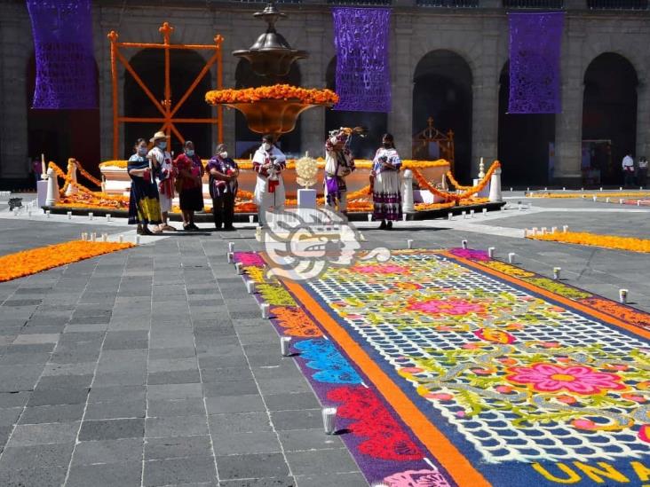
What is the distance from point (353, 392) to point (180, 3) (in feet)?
86.7

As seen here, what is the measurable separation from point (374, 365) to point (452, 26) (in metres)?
27.3

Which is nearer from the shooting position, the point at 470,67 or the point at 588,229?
the point at 588,229

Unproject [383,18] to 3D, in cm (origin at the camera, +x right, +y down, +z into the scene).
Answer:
(189, -733, 2930)

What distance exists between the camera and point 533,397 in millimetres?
5547

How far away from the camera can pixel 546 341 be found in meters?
7.04

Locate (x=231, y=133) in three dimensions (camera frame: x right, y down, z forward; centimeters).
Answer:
(-319, -375, 3069)

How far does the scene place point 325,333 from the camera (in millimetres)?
7379

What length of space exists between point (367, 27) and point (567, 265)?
63.8 ft

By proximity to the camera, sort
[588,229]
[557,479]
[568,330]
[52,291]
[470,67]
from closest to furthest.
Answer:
1. [557,479]
2. [568,330]
3. [52,291]
4. [588,229]
5. [470,67]

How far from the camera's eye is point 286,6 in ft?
99.9

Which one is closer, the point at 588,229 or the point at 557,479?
the point at 557,479

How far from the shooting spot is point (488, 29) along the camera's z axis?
31.9 meters

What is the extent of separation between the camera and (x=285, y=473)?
4328mm

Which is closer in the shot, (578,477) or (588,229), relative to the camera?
(578,477)

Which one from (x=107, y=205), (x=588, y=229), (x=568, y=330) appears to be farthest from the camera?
(x=107, y=205)

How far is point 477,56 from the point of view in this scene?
3197 cm

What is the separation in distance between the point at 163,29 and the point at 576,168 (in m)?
18.7

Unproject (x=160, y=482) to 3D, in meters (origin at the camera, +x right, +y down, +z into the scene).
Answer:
(-0.77, 1.12, 4.23)

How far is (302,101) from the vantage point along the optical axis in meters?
17.7

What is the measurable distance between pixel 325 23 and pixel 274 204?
17.5 m

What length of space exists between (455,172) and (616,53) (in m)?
7.52

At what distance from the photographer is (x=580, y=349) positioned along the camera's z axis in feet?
22.2
